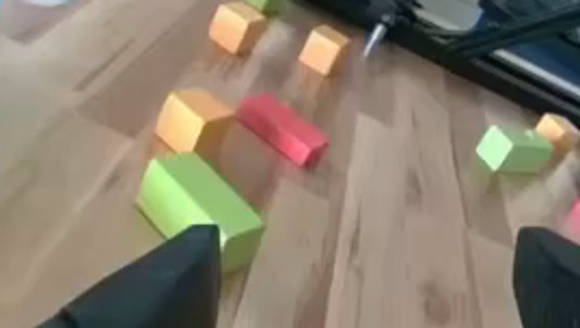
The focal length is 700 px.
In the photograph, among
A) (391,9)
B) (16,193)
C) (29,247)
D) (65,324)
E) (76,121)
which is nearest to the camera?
(65,324)

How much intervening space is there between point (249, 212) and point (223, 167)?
8.4 cm

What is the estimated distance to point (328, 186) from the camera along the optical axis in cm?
45.6

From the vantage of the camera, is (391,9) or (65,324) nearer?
(65,324)

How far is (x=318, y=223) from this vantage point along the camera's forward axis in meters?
0.419

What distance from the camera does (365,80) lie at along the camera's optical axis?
0.629 meters

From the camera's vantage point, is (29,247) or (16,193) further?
(16,193)

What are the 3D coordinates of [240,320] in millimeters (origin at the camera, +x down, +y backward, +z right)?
(72, -329, -23)

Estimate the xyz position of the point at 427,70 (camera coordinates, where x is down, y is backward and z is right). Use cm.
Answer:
(-9.9, -72.4, 14.5)

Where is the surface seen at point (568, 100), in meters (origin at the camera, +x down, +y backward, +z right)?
(-0.074, -0.793, 0.322)

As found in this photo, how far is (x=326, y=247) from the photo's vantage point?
0.402m

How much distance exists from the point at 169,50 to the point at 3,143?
181 millimetres

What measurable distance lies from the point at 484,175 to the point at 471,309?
18.4cm

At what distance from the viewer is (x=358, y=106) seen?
57.8 centimetres

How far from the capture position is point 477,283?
0.437 m

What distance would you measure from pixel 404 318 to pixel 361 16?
1.394ft

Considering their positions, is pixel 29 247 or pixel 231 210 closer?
pixel 29 247

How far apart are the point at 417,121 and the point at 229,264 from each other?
0.309 metres

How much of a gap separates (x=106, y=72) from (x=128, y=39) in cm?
5.7

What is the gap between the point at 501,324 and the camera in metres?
0.413

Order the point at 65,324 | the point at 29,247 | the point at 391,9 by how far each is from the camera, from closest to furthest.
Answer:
the point at 65,324 → the point at 29,247 → the point at 391,9

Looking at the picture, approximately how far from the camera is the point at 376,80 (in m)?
0.640

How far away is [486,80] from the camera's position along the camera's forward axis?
75.3 cm
